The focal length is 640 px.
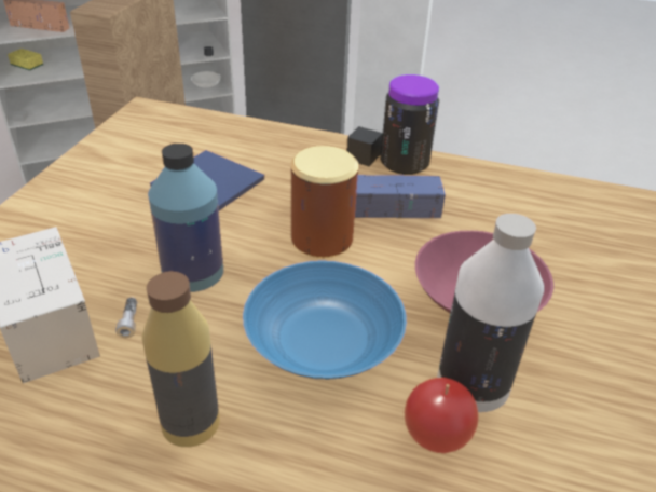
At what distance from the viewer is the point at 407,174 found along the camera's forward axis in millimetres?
879

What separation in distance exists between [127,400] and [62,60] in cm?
201.8

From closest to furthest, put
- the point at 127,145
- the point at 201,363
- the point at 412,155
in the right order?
the point at 201,363
the point at 412,155
the point at 127,145

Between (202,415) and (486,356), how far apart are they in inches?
9.40

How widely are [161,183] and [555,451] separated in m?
0.435

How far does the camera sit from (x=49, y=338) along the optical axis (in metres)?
0.570

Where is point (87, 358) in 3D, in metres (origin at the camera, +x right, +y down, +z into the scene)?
(-0.227, 0.107, 0.606)

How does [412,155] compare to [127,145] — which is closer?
[412,155]

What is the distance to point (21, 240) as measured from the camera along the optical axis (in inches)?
24.75

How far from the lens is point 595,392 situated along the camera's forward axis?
0.599 meters

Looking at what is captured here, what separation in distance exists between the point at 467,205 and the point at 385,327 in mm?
270

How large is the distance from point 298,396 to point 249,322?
85mm

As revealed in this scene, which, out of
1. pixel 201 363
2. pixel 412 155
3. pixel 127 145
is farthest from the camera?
pixel 127 145

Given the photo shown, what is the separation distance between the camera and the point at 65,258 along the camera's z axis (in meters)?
0.609

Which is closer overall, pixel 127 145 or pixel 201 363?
pixel 201 363

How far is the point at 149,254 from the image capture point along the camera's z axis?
0.734m

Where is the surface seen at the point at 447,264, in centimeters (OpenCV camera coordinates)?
(13.5, 2.1, 71.9)

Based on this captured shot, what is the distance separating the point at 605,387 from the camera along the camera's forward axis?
603 millimetres

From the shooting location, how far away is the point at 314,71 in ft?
7.866

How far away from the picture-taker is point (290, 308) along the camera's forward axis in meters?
0.662

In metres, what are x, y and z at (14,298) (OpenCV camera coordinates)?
(-0.276, 0.046, 0.565)

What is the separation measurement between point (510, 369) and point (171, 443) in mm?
296
